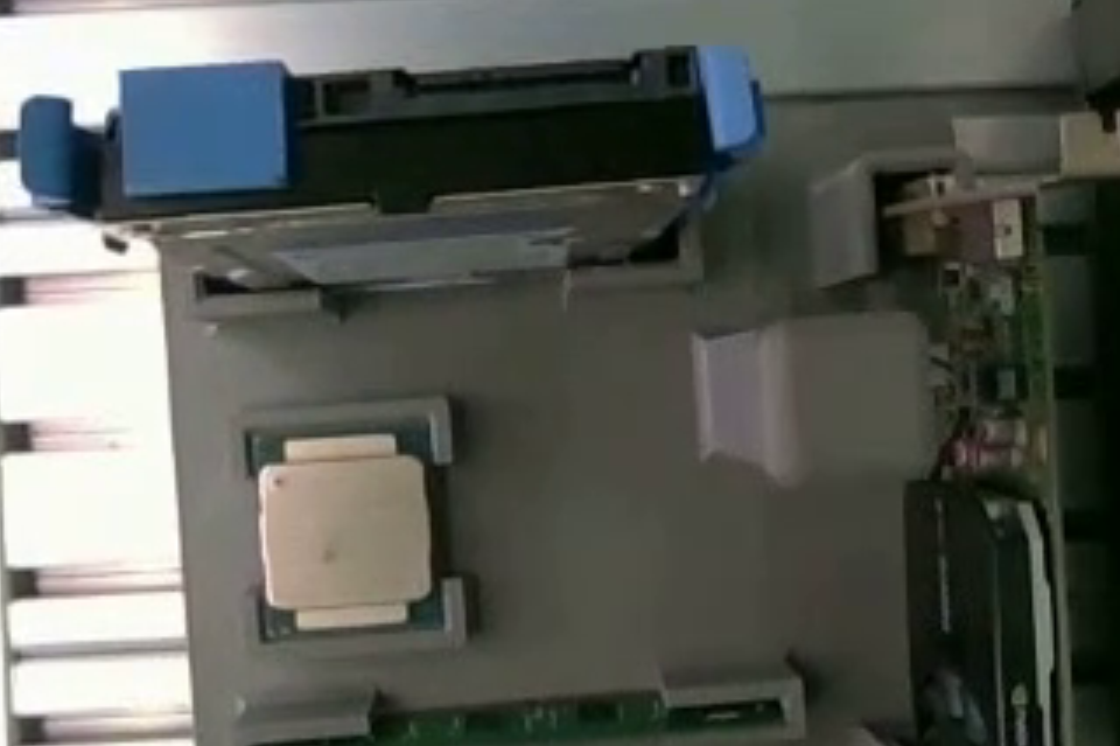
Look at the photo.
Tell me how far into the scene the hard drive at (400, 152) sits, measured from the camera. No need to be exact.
22 cm
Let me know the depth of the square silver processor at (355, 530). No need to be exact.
35 cm
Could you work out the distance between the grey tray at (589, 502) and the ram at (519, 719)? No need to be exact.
6 cm
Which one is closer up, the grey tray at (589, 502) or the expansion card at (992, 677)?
the expansion card
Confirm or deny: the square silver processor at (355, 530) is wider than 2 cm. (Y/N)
Y
